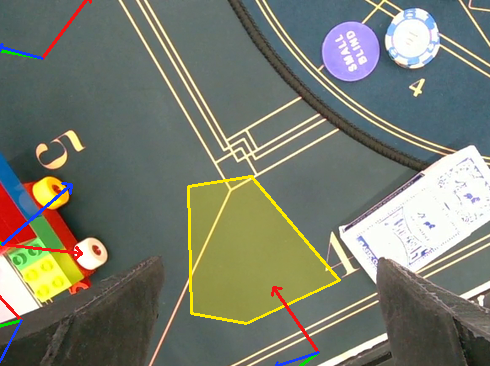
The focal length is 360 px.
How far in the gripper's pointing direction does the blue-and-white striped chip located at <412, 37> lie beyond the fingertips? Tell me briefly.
Around 21 centimeters to go.
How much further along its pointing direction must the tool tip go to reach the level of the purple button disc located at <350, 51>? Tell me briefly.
21 centimeters ahead.
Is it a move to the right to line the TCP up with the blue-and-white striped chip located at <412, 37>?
yes
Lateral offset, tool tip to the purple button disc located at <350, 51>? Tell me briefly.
6 centimeters right.
